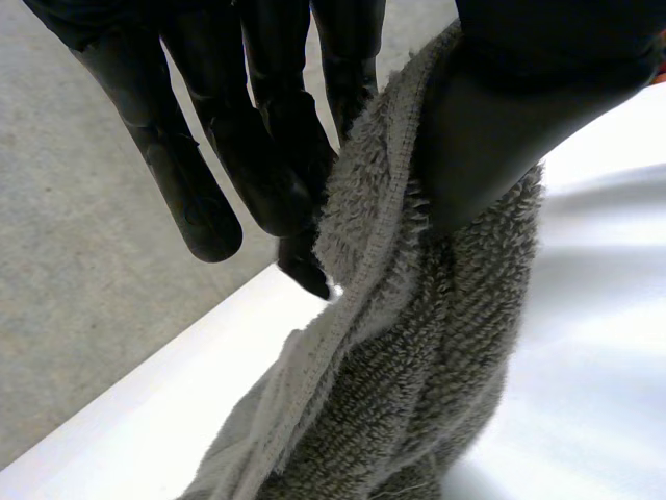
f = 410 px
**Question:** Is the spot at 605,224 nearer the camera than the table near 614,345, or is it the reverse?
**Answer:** table near 614,345

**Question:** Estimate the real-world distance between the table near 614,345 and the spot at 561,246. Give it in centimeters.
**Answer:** 17.6

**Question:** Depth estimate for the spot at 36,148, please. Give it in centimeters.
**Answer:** 62.9

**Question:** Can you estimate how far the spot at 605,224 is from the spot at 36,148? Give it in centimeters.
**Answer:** 80.7

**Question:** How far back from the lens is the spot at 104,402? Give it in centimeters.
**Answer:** 64.0

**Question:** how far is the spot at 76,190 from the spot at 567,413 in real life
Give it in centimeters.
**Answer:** 72.5

